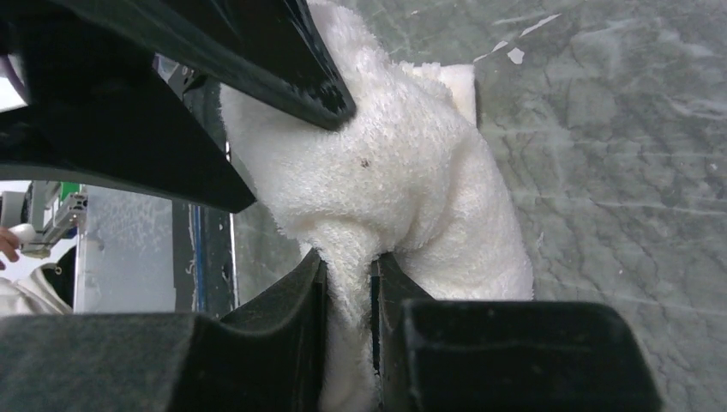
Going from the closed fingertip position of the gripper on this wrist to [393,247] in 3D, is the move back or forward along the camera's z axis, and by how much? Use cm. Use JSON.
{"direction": "back", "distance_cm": 2.7}

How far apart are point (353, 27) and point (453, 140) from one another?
5.0cm

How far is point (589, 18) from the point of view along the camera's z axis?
0.503ft

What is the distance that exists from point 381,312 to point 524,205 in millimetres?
112

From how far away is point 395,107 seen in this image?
110 mm

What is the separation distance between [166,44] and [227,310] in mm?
277

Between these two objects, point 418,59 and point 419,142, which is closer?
point 419,142

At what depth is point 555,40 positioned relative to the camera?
162mm

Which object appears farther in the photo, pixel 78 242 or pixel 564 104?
pixel 78 242

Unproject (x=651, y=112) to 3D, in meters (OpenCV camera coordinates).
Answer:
(0.104, -0.034, 0.137)

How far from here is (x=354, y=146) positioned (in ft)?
0.349

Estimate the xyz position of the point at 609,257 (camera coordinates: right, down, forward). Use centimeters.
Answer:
(9.1, 2.0, 14.1)

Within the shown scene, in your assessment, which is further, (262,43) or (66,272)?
(66,272)

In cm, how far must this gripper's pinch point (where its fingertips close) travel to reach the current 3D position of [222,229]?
22.6

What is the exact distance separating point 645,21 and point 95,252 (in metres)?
0.733

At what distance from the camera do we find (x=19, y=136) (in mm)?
134

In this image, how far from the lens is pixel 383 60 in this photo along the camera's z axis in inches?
4.83

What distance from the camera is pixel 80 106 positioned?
5.85 inches

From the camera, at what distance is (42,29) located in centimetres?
12.1

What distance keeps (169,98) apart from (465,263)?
0.151m

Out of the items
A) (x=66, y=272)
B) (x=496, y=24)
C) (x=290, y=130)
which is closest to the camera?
(x=290, y=130)

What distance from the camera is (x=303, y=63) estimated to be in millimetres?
102

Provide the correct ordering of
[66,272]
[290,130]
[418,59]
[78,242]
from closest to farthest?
[290,130]
[418,59]
[78,242]
[66,272]

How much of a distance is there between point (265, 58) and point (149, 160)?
93 mm

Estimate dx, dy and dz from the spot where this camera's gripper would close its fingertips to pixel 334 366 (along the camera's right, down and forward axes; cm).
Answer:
(-0.4, 2.8, -4.3)

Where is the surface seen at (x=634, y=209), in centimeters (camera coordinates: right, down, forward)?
(9.8, 0.2, 13.7)

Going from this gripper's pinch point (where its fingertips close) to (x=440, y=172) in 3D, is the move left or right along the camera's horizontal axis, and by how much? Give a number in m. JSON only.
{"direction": "right", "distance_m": 0.027}
